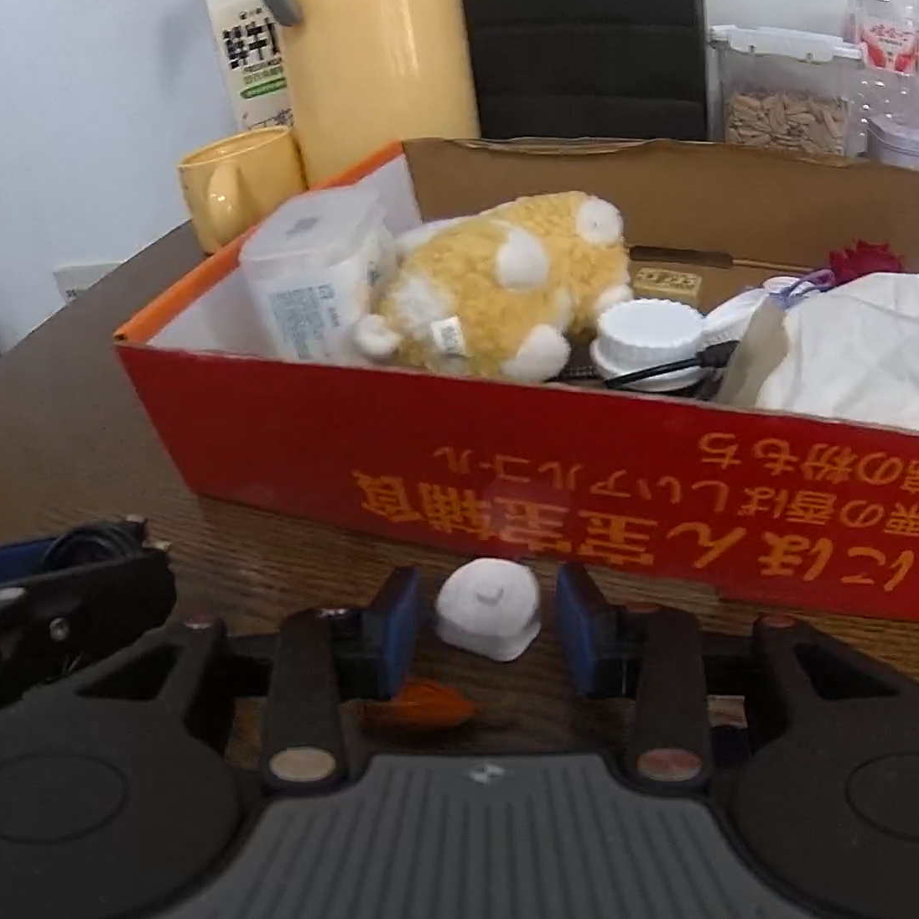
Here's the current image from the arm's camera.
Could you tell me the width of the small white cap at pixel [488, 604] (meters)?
approx. 0.029 meters
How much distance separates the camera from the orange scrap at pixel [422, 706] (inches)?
approx. 5.5 inches
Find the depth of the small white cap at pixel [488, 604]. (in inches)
approx. 6.4 inches
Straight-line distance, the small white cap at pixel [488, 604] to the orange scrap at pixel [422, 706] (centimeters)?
approx. 3.4 centimeters
